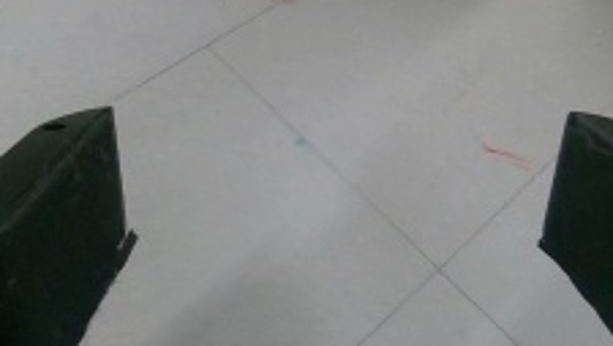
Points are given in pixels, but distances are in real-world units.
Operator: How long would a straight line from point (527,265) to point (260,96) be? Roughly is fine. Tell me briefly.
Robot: Close to 8 cm.
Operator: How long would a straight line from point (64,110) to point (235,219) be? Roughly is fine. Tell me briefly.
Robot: Close to 6 cm.
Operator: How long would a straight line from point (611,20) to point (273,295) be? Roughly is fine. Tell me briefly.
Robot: Close to 15 cm.
